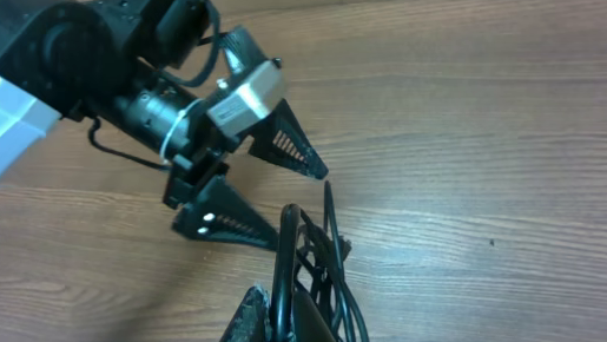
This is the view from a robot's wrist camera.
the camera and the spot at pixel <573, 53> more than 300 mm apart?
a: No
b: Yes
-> b: Yes
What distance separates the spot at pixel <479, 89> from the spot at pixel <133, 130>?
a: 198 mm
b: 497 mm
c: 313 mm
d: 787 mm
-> b: 497 mm
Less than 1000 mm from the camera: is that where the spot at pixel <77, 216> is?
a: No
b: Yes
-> b: Yes
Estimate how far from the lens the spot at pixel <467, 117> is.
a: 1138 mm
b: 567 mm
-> b: 567 mm
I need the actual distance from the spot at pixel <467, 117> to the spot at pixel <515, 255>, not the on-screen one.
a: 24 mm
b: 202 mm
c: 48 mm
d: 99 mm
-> b: 202 mm
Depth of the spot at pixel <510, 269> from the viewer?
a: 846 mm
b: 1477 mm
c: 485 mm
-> c: 485 mm
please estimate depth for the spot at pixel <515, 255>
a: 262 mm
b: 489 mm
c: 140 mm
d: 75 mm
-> b: 489 mm
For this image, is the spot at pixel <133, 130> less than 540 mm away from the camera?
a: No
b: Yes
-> b: Yes
